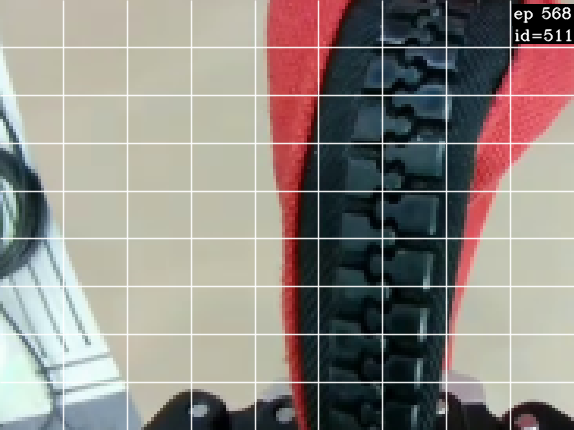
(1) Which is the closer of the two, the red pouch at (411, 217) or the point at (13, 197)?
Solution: red pouch at (411, 217)
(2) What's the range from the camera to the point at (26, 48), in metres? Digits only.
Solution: 0.413
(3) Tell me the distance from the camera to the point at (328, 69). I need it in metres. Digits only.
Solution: 0.077
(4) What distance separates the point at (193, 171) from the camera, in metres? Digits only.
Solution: 0.427
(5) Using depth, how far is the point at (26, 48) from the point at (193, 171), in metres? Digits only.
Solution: 0.163
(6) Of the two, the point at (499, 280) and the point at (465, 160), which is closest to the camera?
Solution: point at (465, 160)
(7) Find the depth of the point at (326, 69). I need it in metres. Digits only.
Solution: 0.077
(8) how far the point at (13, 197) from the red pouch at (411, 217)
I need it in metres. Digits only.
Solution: 0.581
